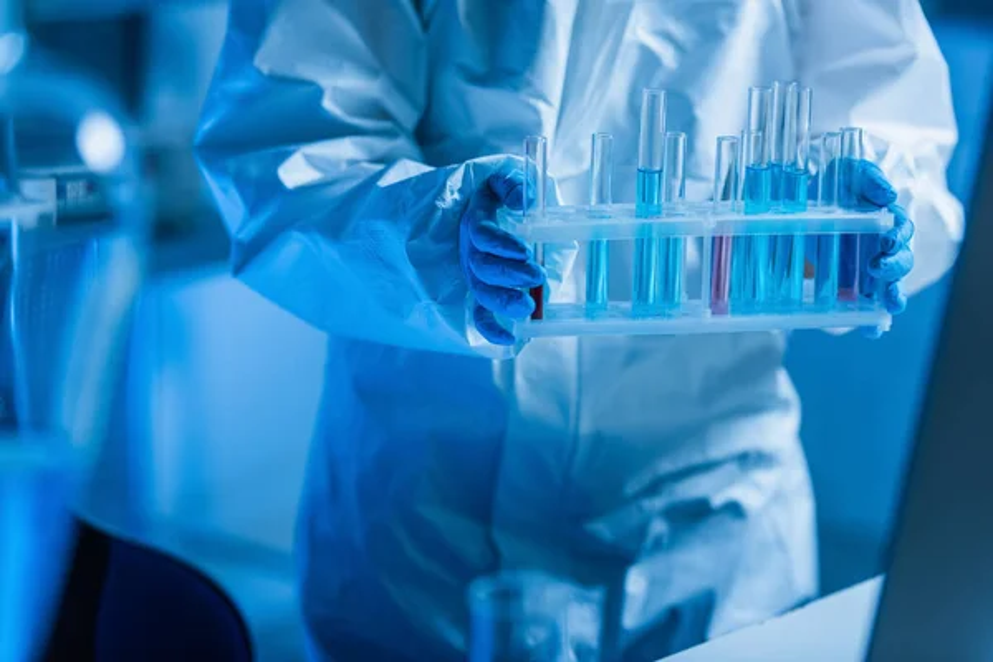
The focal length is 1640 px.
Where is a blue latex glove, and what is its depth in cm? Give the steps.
Pixel: (497, 257)
Edge pixels: (494, 172), (500, 343)
Size in pixels = sqrt((500 - 494)**2 + (343 - 172)**2) = 171 px
True size ~ 10.9 cm
Depth = focal length * true size / size in pixels = 1640 * 10.9 / 171 = 104.5 cm
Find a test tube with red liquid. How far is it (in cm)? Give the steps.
Pixel: (535, 204)
Edge pixels: (535, 136), (538, 318)
Size in pixels = sqrt((538 - 535)**2 + (318 - 136)**2) = 182 px
True size ~ 11.8 cm
Depth = focal length * true size / size in pixels = 1640 * 11.8 / 182 = 106.3 cm
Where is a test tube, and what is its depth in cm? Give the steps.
Pixel: (649, 201)
Edge pixels: (644, 313), (654, 90)
Size in pixels = sqrt((654 - 644)**2 + (313 - 90)**2) = 223 px
True size ~ 14.7 cm
Depth = focal length * true size / size in pixels = 1640 * 14.7 / 223 = 108.1 cm
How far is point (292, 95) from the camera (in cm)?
117.6
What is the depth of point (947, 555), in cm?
69.9
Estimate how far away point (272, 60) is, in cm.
117.2
